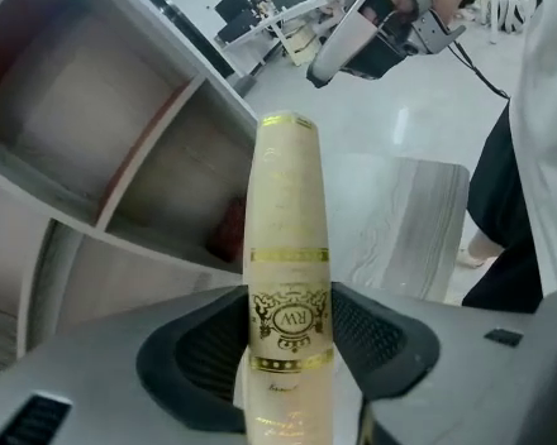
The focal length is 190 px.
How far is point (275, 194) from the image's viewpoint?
105 mm

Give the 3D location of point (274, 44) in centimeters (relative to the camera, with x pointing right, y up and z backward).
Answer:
(-15.0, 354.8, -283.6)

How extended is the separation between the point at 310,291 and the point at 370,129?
1611 mm

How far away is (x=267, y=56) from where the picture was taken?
9.503 ft

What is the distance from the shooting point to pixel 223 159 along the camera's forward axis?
42.9 cm

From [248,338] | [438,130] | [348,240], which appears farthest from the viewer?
[438,130]

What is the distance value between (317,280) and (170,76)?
1.238 ft

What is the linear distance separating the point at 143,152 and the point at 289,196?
0.212 m

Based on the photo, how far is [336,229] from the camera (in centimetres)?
33.6

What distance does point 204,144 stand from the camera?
1.250 feet

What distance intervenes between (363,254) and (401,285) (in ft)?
0.244

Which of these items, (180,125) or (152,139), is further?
(180,125)

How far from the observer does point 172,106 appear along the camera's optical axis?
7.96 inches

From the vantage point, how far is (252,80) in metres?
2.749

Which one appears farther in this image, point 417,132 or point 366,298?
point 417,132

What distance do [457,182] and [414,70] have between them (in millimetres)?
1949

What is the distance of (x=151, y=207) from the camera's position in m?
0.348

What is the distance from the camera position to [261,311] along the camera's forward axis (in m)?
0.099

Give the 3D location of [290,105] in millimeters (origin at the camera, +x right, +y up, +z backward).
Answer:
(130, 1375, -1976)

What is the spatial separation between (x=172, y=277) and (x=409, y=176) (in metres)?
0.542

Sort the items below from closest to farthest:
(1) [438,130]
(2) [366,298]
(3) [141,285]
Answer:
(2) [366,298], (3) [141,285], (1) [438,130]

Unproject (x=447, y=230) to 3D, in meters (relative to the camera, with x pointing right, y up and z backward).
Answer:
(0.248, -0.023, -0.228)
